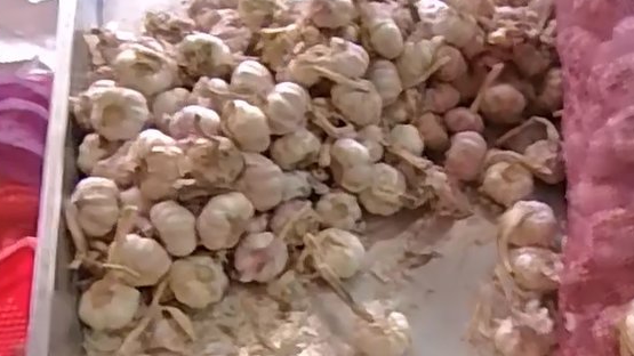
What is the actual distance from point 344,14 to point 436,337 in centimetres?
29.7

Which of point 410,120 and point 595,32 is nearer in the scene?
point 595,32

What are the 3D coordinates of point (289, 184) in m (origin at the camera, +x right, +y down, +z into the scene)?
(-0.022, 0.006, 0.616)

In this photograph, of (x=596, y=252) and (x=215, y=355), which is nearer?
(x=596, y=252)

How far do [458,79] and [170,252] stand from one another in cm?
33.1

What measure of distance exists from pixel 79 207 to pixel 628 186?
427 millimetres

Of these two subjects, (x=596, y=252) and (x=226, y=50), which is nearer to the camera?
(x=596, y=252)

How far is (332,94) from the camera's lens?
62.5 centimetres

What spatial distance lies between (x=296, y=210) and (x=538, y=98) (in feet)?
0.96

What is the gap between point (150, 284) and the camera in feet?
1.86

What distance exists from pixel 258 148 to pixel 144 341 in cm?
17.6

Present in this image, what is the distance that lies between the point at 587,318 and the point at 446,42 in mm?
311

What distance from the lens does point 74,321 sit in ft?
1.88

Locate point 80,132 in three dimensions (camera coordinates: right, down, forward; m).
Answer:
(-0.205, -0.039, 0.648)

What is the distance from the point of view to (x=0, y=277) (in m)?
1.23

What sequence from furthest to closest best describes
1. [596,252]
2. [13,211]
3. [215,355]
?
[13,211] > [215,355] > [596,252]

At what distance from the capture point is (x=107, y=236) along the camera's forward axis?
588 millimetres

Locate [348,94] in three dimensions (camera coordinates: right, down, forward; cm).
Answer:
(2.9, -7.3, 62.1)

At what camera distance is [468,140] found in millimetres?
645

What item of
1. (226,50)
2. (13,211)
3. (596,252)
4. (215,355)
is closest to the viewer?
(596,252)

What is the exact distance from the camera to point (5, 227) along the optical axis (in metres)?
1.58

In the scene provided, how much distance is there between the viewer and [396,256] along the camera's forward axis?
61.4cm

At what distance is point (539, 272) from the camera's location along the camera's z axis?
55.5 centimetres
